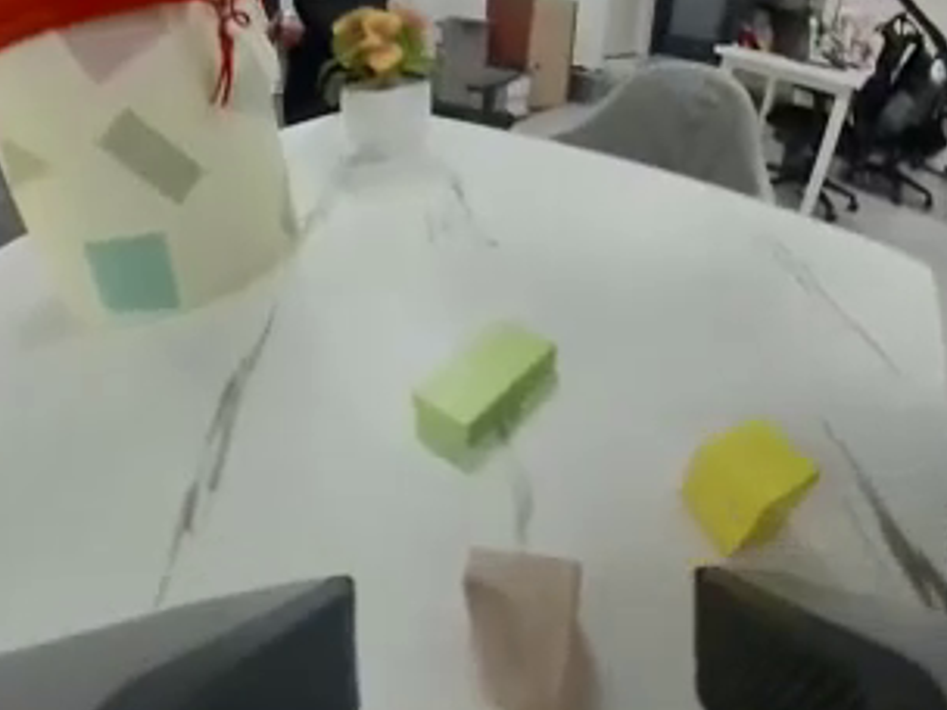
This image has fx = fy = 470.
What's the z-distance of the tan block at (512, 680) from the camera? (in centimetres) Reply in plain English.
The distance between the lens and the tan block at (512, 680) is 11 centimetres.

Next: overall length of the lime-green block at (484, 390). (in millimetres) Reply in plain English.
Physically, the lime-green block at (484, 390) is about 68 millimetres in length.

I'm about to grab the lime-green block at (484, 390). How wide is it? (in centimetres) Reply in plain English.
The real width of the lime-green block at (484, 390) is roughly 4 centimetres.

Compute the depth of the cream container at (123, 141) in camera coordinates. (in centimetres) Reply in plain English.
The cream container at (123, 141) has a depth from the camera of 17 centimetres.

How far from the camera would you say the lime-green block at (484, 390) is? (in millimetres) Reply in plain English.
The depth of the lime-green block at (484, 390) is 183 millimetres.

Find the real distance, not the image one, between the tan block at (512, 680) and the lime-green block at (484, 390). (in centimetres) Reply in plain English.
Going straight from the tan block at (512, 680) to the lime-green block at (484, 390) covers 10 centimetres.

